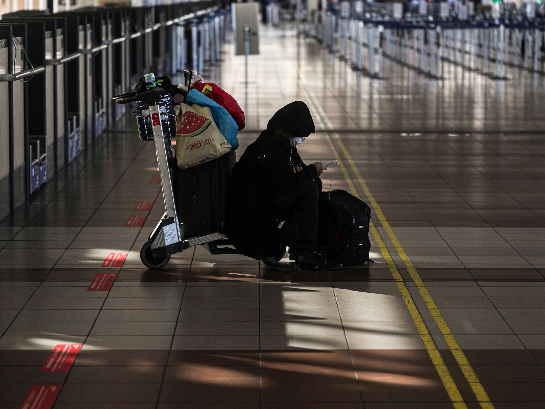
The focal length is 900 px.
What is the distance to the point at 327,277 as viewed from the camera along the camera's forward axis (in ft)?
20.3

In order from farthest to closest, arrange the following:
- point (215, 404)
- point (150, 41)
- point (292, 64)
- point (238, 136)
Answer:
point (292, 64)
point (150, 41)
point (238, 136)
point (215, 404)

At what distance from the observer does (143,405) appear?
159 inches

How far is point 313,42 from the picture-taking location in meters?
38.7

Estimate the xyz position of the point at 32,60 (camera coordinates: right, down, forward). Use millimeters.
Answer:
(-2405, -1444, 9029)

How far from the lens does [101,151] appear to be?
38.2 feet

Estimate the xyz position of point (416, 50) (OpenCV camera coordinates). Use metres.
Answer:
(4.68, -5.03, 29.27)

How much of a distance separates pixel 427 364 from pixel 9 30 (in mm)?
5062

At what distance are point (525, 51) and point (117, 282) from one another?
22584 mm

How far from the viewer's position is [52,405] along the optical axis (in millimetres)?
4032

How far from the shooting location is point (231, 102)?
618 centimetres

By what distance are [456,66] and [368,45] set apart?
10.6ft

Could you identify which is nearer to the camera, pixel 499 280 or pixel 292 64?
pixel 499 280

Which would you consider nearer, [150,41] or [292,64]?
[150,41]

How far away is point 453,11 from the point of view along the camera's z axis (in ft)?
108

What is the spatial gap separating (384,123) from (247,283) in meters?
8.82

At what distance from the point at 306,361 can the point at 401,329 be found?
0.77 metres

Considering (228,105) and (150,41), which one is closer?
(228,105)

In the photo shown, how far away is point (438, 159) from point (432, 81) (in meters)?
10.9

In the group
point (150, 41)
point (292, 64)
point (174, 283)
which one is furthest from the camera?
point (292, 64)

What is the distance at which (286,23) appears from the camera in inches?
2349

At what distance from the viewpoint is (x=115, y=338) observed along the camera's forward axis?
492 centimetres

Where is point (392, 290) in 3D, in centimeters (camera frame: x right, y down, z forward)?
(78, 56, 588)
